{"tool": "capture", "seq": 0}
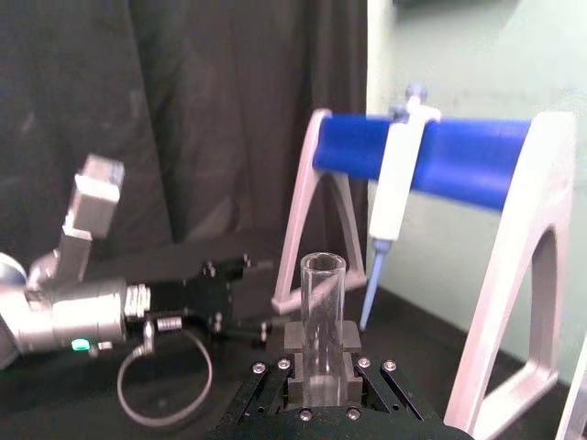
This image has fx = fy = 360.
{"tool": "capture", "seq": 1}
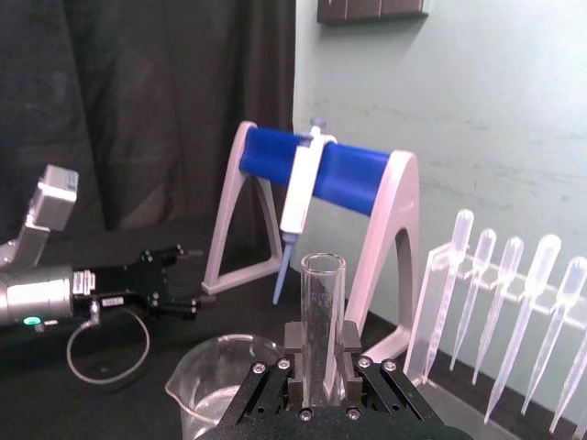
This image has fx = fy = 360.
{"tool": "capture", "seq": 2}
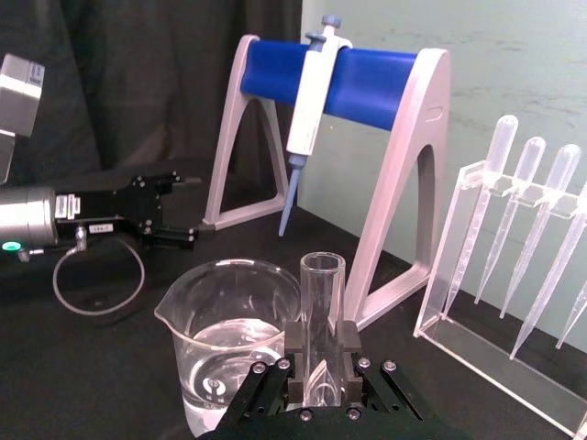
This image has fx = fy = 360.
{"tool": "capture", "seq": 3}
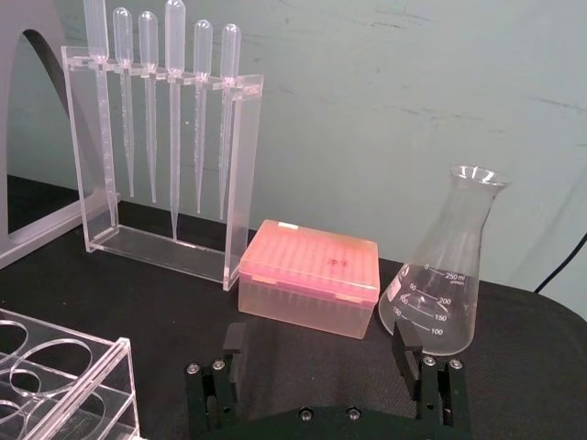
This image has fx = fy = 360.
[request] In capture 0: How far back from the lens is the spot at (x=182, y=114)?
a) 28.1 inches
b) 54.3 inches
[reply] a
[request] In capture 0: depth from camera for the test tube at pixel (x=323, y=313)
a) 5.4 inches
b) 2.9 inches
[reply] a
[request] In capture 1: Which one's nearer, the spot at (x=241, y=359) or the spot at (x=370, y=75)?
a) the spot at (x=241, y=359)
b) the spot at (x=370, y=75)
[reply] a
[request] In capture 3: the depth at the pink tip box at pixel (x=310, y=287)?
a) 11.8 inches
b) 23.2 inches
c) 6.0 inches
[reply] a
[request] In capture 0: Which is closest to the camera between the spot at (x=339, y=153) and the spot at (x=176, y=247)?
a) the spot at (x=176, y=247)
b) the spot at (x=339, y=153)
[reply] b
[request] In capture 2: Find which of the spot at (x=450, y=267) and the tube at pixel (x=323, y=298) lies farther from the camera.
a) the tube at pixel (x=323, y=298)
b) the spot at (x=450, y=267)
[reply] b
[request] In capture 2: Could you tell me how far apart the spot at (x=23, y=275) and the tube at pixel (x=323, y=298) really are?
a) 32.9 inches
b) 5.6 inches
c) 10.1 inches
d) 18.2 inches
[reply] d
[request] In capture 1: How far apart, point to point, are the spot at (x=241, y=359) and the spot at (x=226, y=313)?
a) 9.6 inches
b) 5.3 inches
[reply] a
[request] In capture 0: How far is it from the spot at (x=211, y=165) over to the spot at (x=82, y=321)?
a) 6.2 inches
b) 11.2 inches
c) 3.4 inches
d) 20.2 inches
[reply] d
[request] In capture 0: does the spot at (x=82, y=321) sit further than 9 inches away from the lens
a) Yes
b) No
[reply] a
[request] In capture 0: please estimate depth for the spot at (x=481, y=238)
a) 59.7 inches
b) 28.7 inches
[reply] b
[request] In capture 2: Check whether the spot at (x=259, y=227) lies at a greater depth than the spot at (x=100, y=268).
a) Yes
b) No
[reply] a
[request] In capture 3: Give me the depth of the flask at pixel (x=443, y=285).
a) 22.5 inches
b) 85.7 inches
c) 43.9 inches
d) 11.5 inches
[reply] d
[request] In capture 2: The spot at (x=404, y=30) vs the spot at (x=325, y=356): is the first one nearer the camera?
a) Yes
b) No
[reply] b
